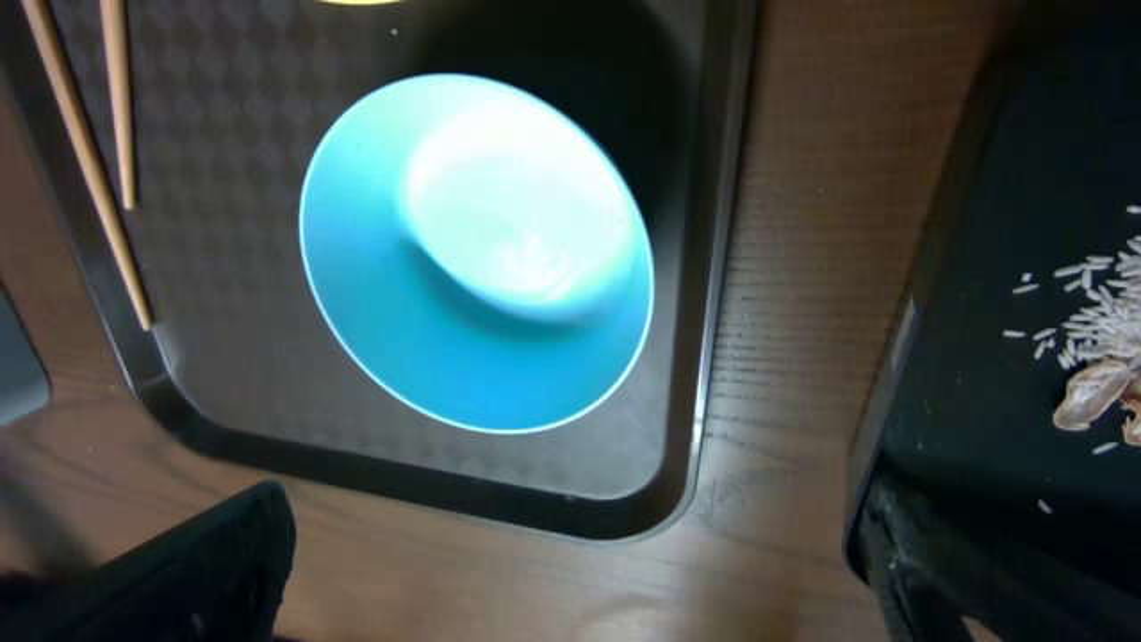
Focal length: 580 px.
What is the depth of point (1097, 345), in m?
0.18
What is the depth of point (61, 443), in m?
0.38
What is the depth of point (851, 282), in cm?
20.0
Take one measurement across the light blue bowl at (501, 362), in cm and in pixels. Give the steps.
Physical span ≈ 11.8 cm
Edges: (340, 117), (613, 389)
Span in the image = sqrt((613 - 340)^2 + (389 - 117)^2) = 385 px
